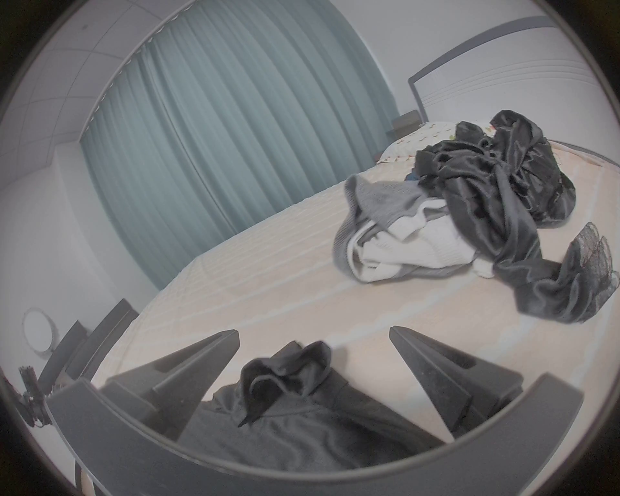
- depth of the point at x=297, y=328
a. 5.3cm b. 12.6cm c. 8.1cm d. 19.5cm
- d
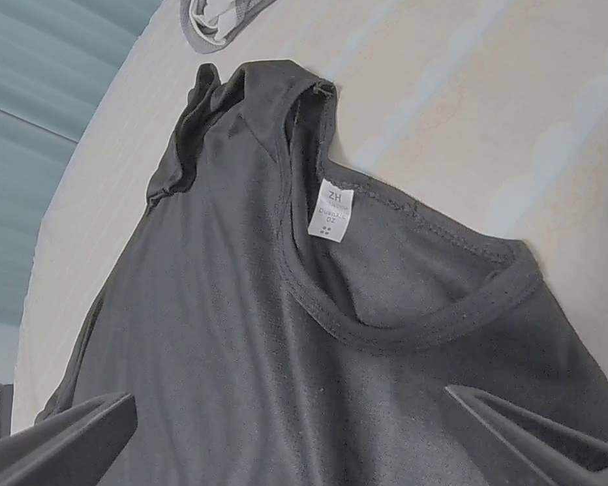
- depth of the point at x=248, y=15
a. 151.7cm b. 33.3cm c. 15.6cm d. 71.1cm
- b
